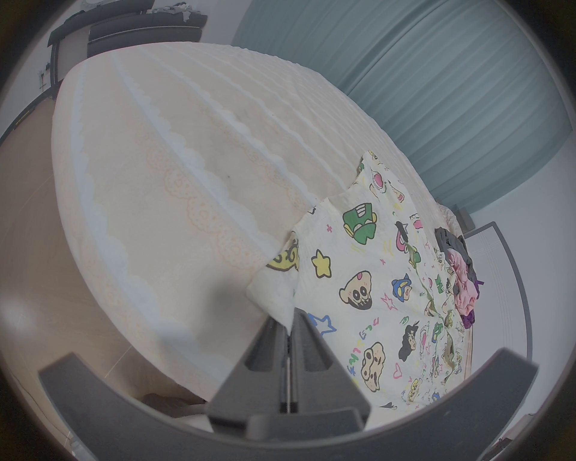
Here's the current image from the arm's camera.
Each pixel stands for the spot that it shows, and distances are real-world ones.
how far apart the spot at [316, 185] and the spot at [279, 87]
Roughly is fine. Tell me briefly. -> Around 30 centimeters.
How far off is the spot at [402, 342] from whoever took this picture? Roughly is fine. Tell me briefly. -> The depth is 13 centimeters.
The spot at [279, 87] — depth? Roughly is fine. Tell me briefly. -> Depth: 27 centimeters.
